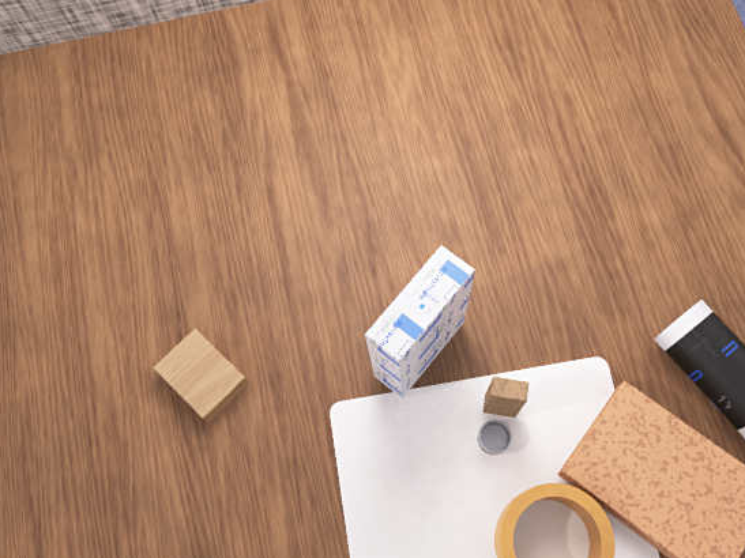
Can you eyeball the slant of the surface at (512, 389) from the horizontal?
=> 0°.
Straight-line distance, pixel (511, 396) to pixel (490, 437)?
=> 8.7 centimeters.
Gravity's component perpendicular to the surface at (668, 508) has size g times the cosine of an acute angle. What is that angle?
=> 0°.
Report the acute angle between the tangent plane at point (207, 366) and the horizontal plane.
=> 0°.
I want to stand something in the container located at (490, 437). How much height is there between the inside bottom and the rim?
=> 1.5 centimeters.
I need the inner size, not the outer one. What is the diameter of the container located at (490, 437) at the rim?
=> 2.8 centimeters.
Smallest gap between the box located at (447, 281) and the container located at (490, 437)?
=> 7.7 centimeters.
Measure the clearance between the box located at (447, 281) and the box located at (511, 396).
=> 6.1 centimeters.
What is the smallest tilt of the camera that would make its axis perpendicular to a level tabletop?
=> 20°.
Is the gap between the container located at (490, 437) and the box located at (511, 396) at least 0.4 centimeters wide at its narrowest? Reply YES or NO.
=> YES.
